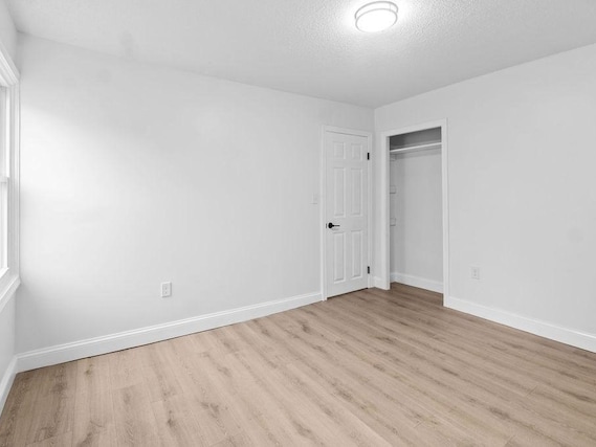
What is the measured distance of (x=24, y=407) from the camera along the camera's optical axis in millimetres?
1892

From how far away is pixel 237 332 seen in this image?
10.1ft

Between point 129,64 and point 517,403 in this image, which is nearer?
point 517,403

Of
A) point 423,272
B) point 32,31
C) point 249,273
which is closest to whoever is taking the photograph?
point 32,31

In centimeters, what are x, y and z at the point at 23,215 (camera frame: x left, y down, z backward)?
(206, -6, -229)

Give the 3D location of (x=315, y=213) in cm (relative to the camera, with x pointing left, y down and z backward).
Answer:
(-21, -13, -392)

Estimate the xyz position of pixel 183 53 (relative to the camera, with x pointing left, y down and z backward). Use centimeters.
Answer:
(97, -143, -264)

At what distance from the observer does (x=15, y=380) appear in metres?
2.17

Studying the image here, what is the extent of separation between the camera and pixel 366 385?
220 cm

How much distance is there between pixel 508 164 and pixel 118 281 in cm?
382

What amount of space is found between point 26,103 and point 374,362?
129 inches

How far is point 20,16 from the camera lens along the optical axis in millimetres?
2057

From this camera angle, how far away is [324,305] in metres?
3.86

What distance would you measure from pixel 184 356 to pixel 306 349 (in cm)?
101

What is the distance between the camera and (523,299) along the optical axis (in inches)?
125

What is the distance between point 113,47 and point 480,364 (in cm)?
381

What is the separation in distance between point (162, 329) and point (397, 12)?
3125 mm

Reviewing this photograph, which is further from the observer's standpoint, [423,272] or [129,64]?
[423,272]

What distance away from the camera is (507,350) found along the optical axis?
9.01 ft

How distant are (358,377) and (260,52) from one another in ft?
8.79

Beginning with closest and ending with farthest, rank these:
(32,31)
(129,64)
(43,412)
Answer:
(43,412), (32,31), (129,64)

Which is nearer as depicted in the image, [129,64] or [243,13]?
[243,13]

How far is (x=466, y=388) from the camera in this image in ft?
7.15
